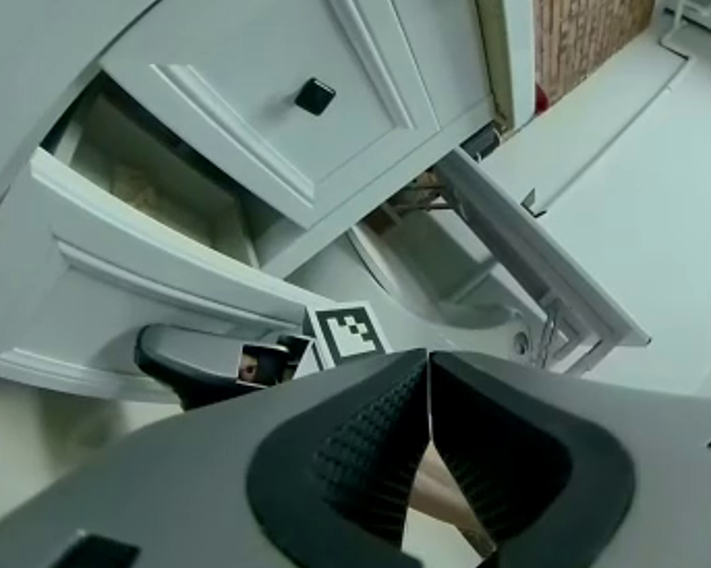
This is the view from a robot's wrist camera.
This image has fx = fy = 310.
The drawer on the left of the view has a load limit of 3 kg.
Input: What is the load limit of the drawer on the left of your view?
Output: The load limit of the drawer on the left is 3 kg.
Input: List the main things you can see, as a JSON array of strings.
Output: ["white drawers", "black knob", "black and white square marker", "gripper fingers", "brick-patterned surface", "red object"]
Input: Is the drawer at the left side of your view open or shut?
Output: Partly open
Input: the depth at the black knob at pixel 314,96? Tell me briefly.
Output: 9.7 inches from the camera.
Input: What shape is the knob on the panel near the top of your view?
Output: It is roughly square with rounded corners.
